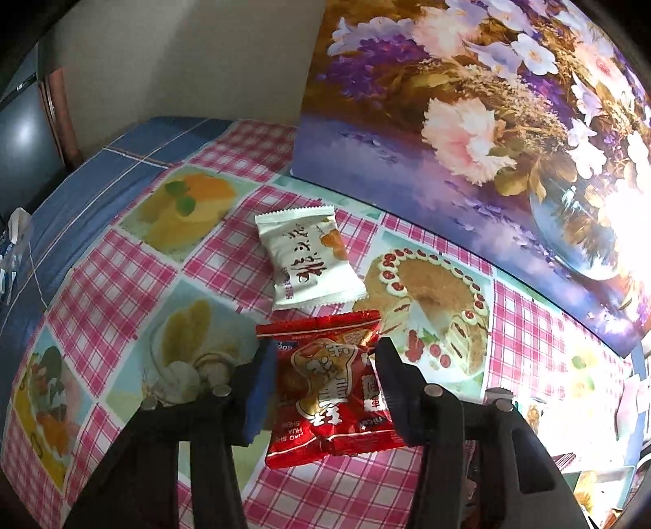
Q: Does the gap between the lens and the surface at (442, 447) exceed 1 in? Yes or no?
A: Yes
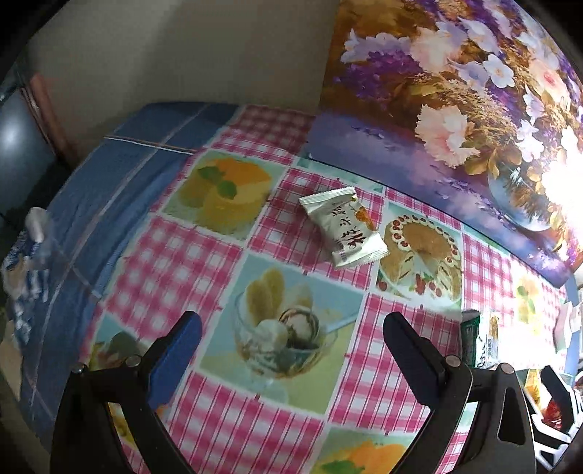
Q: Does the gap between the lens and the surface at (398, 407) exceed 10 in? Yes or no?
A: No
